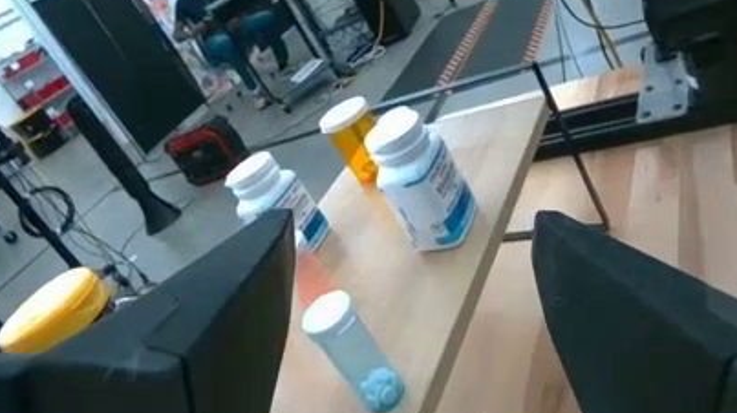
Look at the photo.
Query: How far should the jaws open to grab the white bottle at pixel (423, 187) (inches)?
Result: 1.8 inches
Query: farther from camera: the white cap at pixel (342, 116) or the white bottle at pixel (423, 187)?
Result: The white cap
Query: What distance is the yellow cap at pixel (66, 306) from the camera at (inches)?
Result: 9.9 inches
